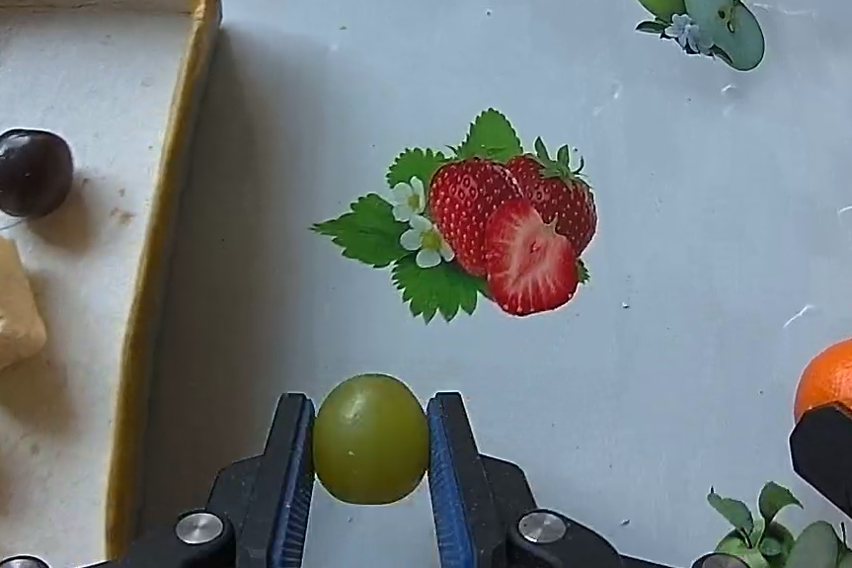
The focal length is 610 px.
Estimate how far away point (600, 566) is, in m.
0.069
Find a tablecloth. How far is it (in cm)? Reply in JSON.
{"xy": [498, 3], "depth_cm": 22.7}
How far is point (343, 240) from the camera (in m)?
0.183
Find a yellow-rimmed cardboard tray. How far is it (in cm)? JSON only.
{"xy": [162, 161], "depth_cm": 13.6}
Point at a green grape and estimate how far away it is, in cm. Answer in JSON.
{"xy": [369, 440], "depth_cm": 10.8}
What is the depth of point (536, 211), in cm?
19.8
